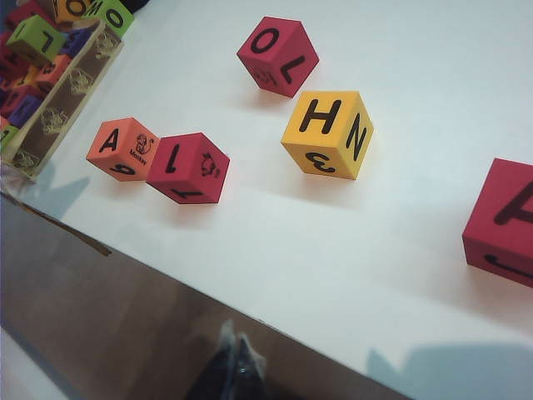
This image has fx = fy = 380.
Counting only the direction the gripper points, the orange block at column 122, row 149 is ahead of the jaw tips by 30.4 centimeters.
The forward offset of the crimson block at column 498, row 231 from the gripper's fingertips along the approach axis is 10.3 centimeters.
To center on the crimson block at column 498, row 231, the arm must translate right.
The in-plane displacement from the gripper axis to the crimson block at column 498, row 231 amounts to 12.7 centimeters right and 3.8 centimeters down.
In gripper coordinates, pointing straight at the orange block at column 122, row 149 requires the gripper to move down.
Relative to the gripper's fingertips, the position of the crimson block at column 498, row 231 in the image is higher.
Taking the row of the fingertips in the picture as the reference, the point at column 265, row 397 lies below it.
